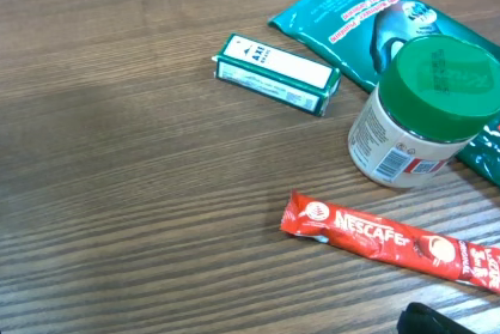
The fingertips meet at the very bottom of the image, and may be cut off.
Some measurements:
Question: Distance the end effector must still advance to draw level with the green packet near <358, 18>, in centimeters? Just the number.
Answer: 31

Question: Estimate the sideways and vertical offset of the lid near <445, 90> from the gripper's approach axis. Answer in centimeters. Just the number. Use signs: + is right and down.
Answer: [14, -3]

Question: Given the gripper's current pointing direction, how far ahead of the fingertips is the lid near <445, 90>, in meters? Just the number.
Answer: 0.15

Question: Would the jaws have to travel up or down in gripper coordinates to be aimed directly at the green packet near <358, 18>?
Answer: up

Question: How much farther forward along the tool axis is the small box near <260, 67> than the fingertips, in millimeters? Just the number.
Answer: 241

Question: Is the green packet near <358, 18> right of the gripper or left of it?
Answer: right

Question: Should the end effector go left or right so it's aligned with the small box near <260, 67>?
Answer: right

